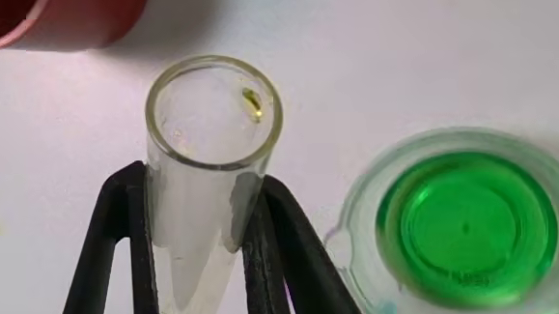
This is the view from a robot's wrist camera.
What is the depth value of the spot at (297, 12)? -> Roughly 31 cm.
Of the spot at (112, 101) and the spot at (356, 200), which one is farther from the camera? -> The spot at (112, 101).
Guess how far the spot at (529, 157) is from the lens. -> Roughly 27 cm.
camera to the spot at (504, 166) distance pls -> Roughly 28 cm.
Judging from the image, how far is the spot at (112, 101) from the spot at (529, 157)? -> Roughly 20 cm.
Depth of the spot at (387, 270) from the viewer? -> Roughly 30 cm.
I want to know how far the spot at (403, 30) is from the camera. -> Roughly 29 cm.
